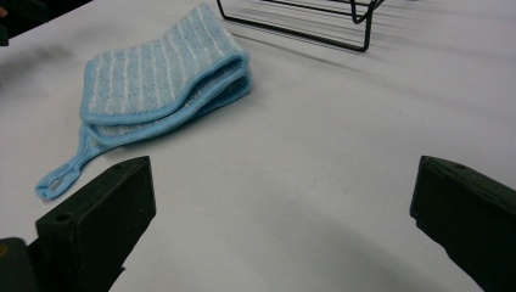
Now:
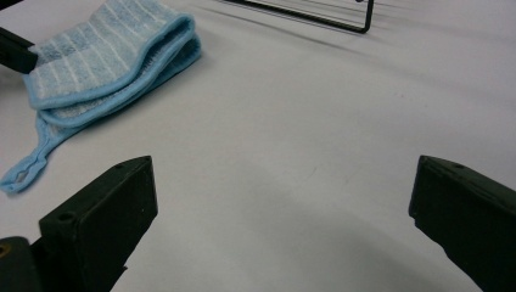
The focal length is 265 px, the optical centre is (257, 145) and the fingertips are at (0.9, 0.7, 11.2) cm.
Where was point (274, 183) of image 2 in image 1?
[277, 193]
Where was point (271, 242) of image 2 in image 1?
[273, 250]
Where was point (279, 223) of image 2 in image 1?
[280, 231]
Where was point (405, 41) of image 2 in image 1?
[402, 59]
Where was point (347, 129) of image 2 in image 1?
[347, 143]
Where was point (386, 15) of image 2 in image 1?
[384, 34]
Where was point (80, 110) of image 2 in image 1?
[120, 131]
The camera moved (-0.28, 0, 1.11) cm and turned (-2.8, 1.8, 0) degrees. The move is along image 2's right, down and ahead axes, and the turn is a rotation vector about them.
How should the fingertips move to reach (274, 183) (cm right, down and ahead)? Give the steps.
Match in image 1: (277, 193)
Lens distortion: small
Without the rotation = (277, 193) rotated by (2.8, -1.8, 0) degrees = (269, 180)
Shift in x = 269 - 274 = -5 px, too small to triangulate
Depth: about 15.3 cm
Right of the camera = (x - centre x) * depth / focal length = (274 - 257) * 15.3 / 265 = 1.0 cm
Down from the camera = (y - centre y) * depth / focal length = (183 - 145) * 15.3 / 265 = 2.2 cm
Offset = (right, down, depth) - fingertips = (1.0, 2.2, 15.3) - (0.9, 0.7, 11.2) = (0.1, 1.5, 4.1) cm
Is that point where the fingertips would close? no
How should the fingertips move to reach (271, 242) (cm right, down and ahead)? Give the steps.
Match in image 1: (273, 250)
Lens distortion: small
Without the rotation = (273, 250) rotated by (2.8, -1.8, 0) degrees = (264, 235)
Shift in x = 264 - 271 = -7 px, too small to triangulate
Depth: about 13.2 cm
Right of the camera = (x - centre x) * depth / focal length = (271 - 257) * 13.2 / 265 = 0.7 cm
Down from the camera = (y - centre y) * depth / focal length = (242 - 145) * 13.2 / 265 = 4.8 cm
Offset = (right, down, depth) - fingertips = (0.7, 4.8, 13.2) - (0.9, 0.7, 11.2) = (-0.2, 4.1, 2.0) cm
Is that point where the fingertips would close? no
